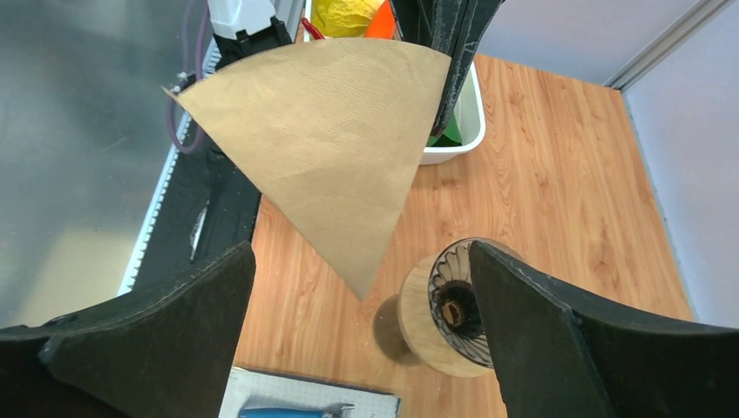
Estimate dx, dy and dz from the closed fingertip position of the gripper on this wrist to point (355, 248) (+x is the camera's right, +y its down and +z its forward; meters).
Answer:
(0.001, 0.000, 0.009)

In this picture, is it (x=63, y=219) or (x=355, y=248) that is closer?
(x=355, y=248)

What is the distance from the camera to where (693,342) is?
0.038 meters

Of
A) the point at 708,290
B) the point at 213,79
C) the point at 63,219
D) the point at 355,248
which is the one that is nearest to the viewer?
the point at 213,79

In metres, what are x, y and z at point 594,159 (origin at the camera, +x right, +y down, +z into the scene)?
(0.439, -0.090, 0.711)

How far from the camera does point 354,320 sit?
0.474 m

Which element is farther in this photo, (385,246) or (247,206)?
(247,206)

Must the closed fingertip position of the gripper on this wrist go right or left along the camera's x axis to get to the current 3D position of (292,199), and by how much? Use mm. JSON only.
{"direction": "left", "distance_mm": 23}

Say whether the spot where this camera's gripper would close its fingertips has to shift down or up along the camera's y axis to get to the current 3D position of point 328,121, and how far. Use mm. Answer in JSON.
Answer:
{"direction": "up", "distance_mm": 50}

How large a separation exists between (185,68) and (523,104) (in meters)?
0.607

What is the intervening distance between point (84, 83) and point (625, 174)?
3.026 ft

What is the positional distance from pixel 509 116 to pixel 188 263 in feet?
1.963

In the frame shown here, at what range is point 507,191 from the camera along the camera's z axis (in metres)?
0.625

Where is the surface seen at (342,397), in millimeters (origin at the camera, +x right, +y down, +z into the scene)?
(-26, 208, 405)

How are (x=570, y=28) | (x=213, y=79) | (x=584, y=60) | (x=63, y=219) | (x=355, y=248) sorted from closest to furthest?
(x=213, y=79) → (x=355, y=248) → (x=63, y=219) → (x=570, y=28) → (x=584, y=60)

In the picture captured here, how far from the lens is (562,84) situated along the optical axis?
0.789 meters

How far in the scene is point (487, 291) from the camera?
94 millimetres

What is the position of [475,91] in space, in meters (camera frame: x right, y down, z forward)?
(0.174, -0.184, 0.592)

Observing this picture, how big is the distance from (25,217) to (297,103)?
474 mm

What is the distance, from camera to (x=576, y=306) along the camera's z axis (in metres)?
0.068

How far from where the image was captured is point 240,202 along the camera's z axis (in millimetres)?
501

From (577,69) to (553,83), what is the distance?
11.3cm

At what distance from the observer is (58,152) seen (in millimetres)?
470

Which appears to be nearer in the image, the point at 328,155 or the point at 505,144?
the point at 328,155

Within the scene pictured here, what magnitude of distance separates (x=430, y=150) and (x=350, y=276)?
38.4 cm

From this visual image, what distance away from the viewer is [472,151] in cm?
64.3

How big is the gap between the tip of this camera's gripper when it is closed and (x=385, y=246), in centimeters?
1.8
